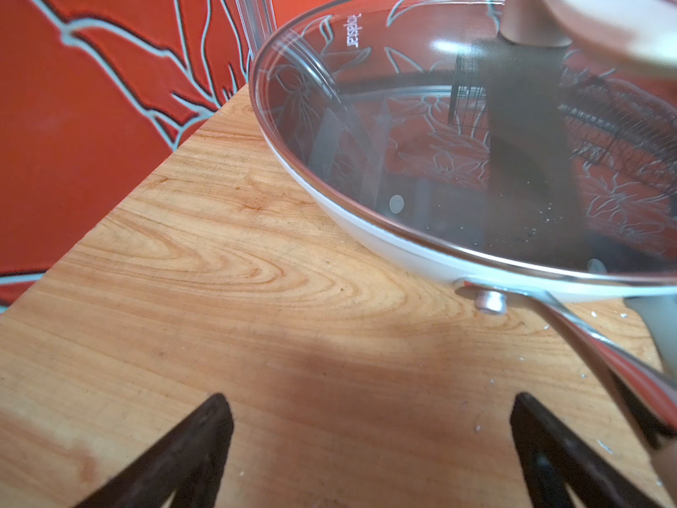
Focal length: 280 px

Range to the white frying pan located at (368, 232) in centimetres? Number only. 10.2
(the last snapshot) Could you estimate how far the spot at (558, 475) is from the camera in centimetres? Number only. 7.1
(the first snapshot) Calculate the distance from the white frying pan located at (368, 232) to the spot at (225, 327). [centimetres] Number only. 12.3
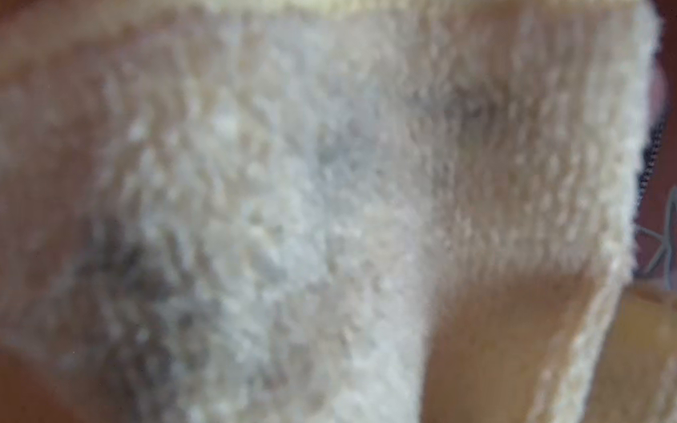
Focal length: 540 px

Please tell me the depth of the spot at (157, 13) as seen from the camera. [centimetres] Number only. 5.4
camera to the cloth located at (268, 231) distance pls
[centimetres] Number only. 5.6
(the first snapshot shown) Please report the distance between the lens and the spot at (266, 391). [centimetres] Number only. 15.9
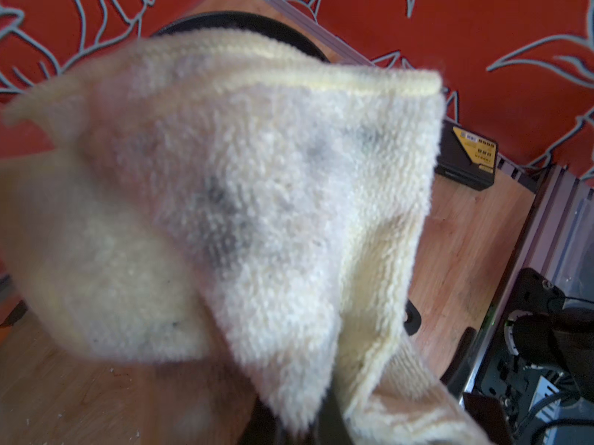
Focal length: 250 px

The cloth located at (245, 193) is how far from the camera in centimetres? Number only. 5.6
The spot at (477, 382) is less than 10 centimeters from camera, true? nope
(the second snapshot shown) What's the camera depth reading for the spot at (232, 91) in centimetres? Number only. 5.4
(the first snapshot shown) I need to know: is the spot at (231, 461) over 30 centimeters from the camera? nope
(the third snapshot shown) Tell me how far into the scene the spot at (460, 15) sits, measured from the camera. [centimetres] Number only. 39.9
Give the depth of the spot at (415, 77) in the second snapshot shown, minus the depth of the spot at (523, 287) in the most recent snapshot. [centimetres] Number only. -33.1
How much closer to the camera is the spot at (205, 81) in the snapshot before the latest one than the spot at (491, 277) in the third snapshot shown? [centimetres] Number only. 34.5
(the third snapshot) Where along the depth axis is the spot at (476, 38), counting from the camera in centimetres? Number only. 40.9
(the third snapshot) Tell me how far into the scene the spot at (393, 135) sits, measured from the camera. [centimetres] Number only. 6.7
